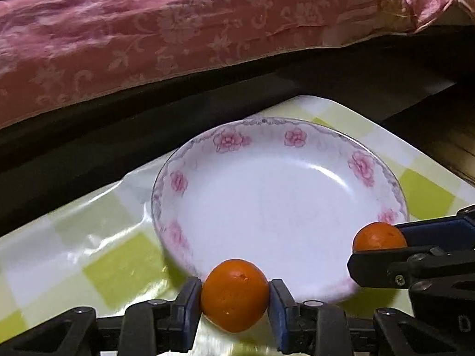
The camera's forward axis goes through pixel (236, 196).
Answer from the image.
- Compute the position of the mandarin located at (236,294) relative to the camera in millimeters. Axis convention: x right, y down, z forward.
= (1, 37, 140)
